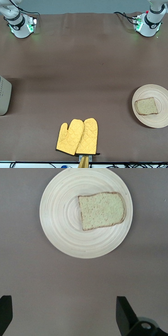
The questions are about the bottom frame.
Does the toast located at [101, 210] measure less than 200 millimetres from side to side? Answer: Yes.
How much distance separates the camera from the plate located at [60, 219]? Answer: 605 millimetres, roughly.
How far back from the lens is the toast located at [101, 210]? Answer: About 568 millimetres.
